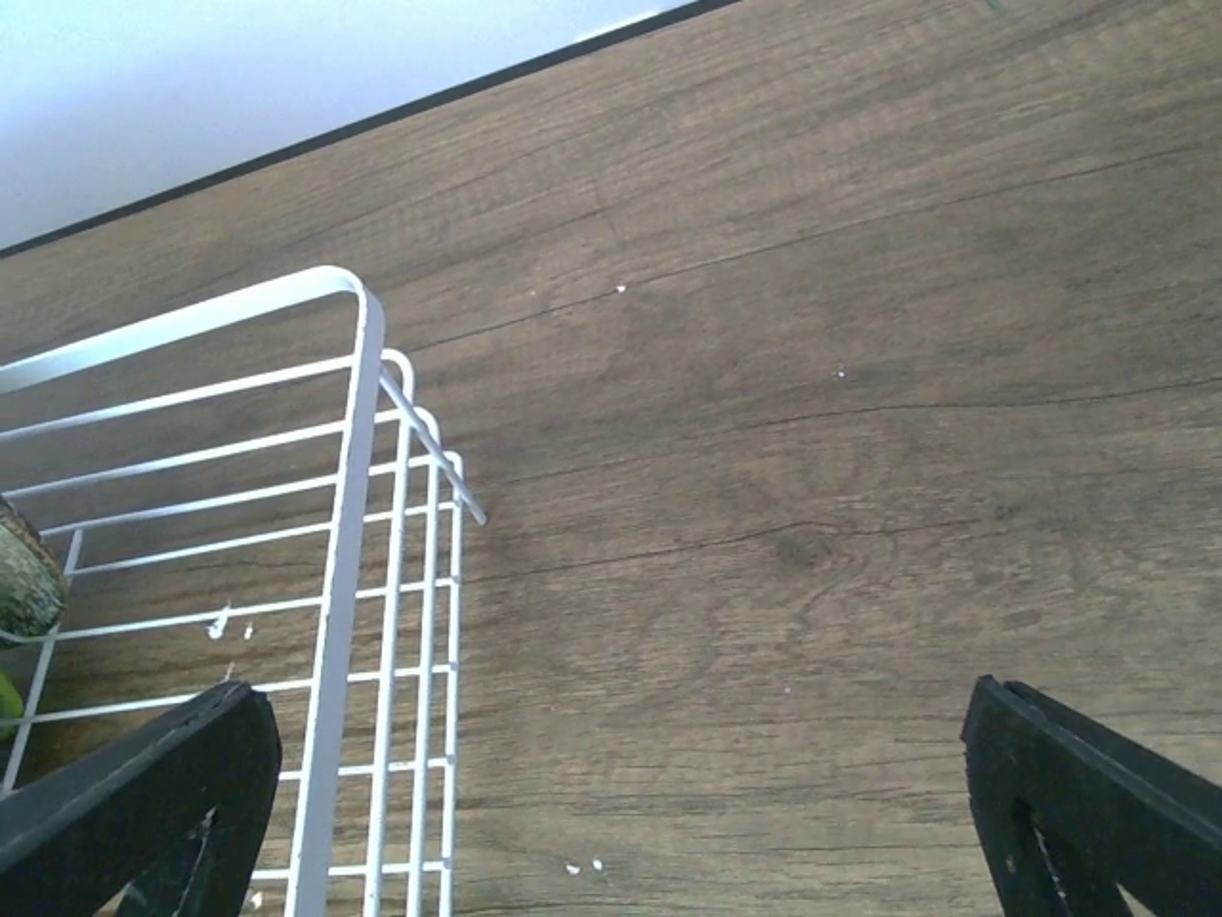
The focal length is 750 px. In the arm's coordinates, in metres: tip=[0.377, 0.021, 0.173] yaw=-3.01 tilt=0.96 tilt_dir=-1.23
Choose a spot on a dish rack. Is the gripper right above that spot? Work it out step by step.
Dish rack: pixel (375, 390)
Going straight down, the gripper lands at: (765, 803)
Error right in the image ≈ -0.082 m
Error up in the image ≈ 0.097 m
Image right, in the arm's axes = (cos(yaw), sin(yaw)) = (cos(-3.01), sin(-3.01)) = (-0.991, -0.131)
Image up, in the arm's axes = (-sin(yaw), cos(yaw)) = (0.131, -0.991)
Move = error right * image right + error up * image up = -0.082 * (-0.991, -0.131) + 0.097 * (0.131, -0.991) = (0.094, -0.085) m
New position = tip + move = (0.377, 0.021) + (0.094, -0.085) = (0.471, -0.064) m
Length of the move = sqrt(0.094^2 + (-0.085)^2) = 0.127 m
Lined up (within 0.02 m)? 0.127 >= 0.02, so no
